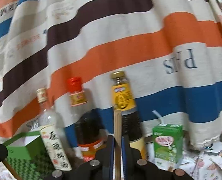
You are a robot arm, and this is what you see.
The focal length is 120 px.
The spot at (79, 40) appears at a camera distance of 30cm.
Looking through the camera, the spot at (162, 9) is about 19cm away.
Of the spot at (191, 123) and the spot at (32, 81), the more remote from the camera is the spot at (32, 81).
Seen from the camera, the spot at (122, 108) lies at a depth of 24cm.
The estimated depth of the spot at (115, 21) from the camera is 25cm.
The distance between the lens and the spot at (172, 59) is 25cm.
